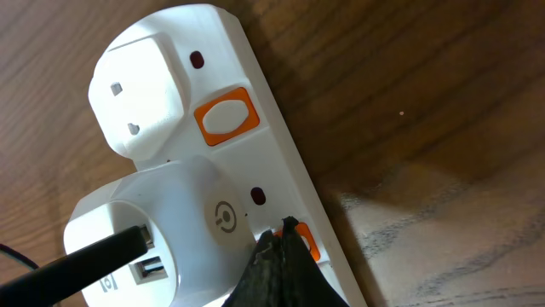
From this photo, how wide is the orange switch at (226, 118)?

It's about 2.1 cm across.

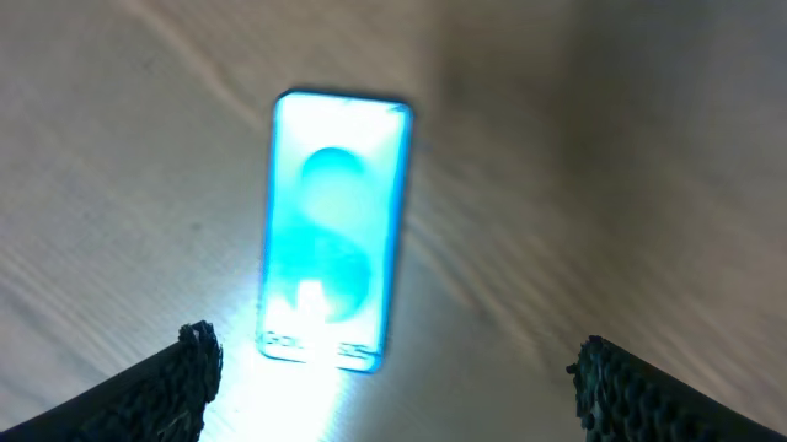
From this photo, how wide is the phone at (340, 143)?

It's about 7.7 cm across.

